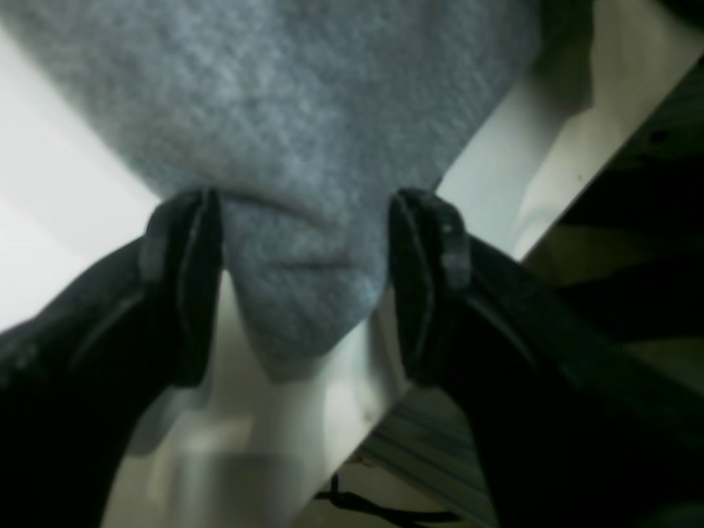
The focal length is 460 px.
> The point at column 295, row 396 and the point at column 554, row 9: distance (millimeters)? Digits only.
186
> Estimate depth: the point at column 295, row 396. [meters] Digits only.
0.134
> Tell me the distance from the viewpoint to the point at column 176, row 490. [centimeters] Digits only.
11.5
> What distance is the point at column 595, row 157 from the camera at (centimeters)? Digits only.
22.0
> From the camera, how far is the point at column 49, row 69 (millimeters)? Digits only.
95
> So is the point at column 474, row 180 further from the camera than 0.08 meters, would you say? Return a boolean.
true
